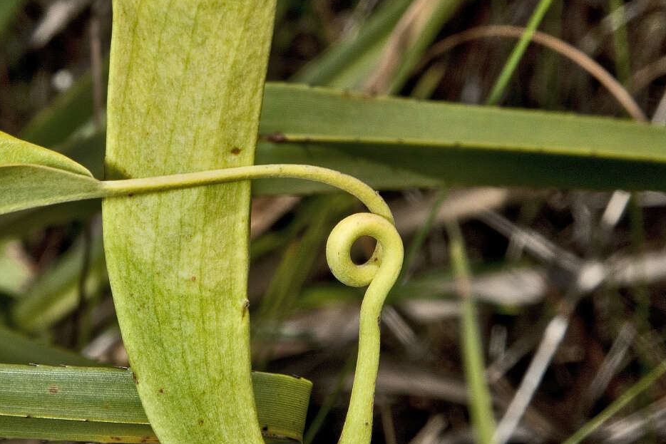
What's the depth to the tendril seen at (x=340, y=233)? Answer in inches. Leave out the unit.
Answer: 8.7
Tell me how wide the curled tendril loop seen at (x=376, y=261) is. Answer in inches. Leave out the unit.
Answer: 0.5
